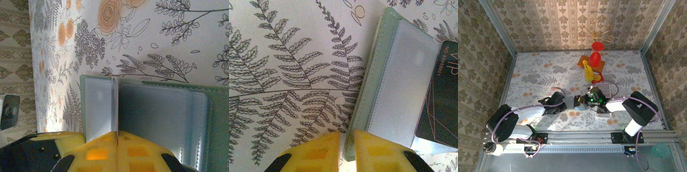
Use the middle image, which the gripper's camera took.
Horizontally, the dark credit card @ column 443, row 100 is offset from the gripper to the right.
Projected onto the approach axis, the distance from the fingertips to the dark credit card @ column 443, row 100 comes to 1.3 inches.
